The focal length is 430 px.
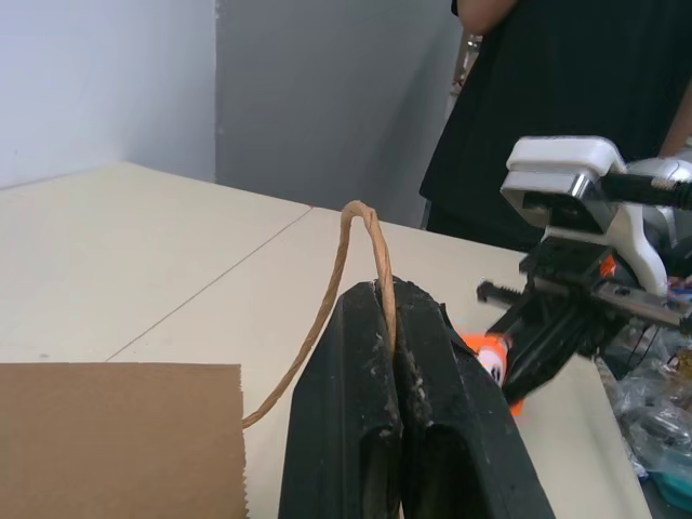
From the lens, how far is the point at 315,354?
7.0 centimetres

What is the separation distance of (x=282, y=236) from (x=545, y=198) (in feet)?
1.384

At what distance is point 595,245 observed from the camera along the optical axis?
0.651 ft

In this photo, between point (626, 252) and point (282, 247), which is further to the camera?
point (282, 247)

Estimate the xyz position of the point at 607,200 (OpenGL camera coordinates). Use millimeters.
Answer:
(109, 26, -177)

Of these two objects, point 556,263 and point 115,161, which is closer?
point 556,263

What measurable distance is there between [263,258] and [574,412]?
1.147ft

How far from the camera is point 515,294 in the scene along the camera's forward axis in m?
0.232

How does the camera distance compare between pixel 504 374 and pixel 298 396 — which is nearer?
pixel 298 396

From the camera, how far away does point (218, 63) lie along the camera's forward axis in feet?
2.959

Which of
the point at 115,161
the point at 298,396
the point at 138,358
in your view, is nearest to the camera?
the point at 298,396

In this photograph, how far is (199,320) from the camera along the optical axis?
388 millimetres

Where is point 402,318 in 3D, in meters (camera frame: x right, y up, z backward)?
(0.009, -0.009, -0.072)

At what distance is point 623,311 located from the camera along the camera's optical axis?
0.194 metres

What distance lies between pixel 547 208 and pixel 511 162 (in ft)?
0.085

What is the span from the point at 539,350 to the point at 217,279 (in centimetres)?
34.2

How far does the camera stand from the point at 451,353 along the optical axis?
66 mm

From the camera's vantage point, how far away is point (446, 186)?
2.711 ft

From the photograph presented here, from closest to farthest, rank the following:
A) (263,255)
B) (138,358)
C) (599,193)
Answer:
(599,193), (138,358), (263,255)

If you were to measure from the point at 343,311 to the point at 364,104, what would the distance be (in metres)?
0.895

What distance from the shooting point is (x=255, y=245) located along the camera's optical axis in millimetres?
532

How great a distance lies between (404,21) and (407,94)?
14.0cm

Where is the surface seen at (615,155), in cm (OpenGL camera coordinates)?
(10.7, 4.3, -16.9)
